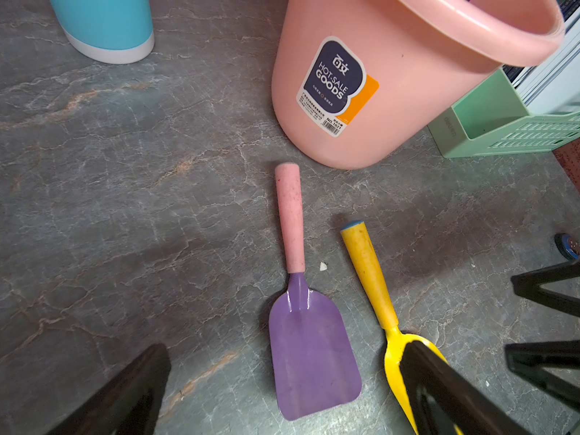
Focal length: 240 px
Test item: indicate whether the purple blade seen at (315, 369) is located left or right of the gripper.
right
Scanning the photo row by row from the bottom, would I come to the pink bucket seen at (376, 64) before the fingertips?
no
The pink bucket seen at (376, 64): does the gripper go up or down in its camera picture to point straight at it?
up
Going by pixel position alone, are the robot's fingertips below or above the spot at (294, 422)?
above
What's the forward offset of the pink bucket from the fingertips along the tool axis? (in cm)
13.2
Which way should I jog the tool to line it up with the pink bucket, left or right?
right
